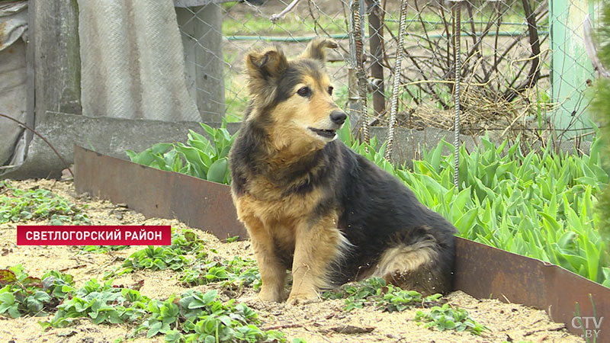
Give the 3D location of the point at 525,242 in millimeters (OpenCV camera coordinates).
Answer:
(1073, 347, 6629)

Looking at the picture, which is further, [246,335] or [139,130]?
[139,130]

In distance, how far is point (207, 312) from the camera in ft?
17.6

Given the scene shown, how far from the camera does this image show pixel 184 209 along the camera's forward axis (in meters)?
10.7

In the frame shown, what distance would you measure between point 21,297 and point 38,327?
1.47ft

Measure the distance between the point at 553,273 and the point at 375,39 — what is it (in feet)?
29.9

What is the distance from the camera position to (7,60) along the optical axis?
555 inches

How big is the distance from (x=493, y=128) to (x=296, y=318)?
768 centimetres

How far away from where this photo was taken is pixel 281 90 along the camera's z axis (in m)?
7.37

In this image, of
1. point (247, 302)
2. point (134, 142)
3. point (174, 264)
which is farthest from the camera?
point (134, 142)

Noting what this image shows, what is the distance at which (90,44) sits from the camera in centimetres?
1372

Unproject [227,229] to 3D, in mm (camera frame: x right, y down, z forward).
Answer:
(-562, 423, 9898)

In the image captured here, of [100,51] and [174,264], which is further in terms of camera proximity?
[100,51]

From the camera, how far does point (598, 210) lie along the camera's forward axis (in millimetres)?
3568

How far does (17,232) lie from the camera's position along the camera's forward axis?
390 inches

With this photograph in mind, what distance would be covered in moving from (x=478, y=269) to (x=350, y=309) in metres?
0.89

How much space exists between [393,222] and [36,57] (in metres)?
7.42

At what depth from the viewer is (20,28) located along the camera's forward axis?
1387 cm

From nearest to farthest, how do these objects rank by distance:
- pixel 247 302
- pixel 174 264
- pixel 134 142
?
pixel 247 302
pixel 174 264
pixel 134 142

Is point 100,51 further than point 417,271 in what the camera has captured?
Yes

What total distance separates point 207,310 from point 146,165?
660 centimetres

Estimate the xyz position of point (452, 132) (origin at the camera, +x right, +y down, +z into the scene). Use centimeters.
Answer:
(139, -37, 1284)

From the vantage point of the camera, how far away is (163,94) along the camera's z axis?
14086 mm
